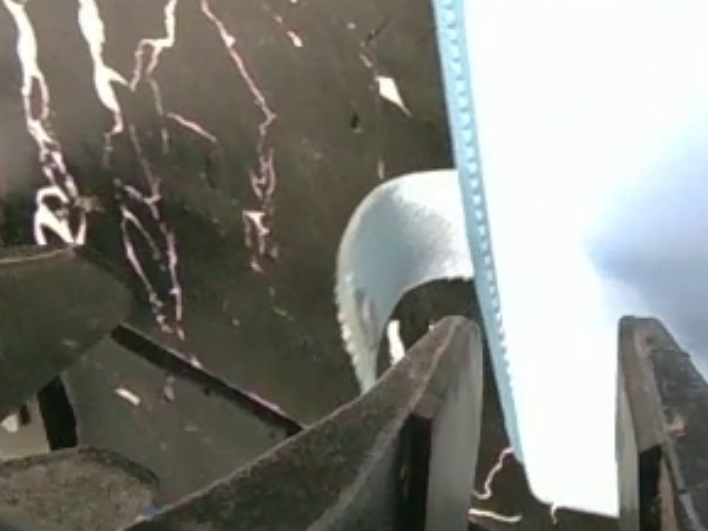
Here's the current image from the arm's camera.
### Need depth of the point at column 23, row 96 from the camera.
0.306m.

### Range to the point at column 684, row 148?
0.147m.

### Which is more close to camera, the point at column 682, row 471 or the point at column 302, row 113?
The point at column 682, row 471.

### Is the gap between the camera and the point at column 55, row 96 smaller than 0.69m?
Yes.

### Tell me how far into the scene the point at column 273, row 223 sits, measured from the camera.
0.246m.

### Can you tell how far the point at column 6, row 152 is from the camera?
0.328m.

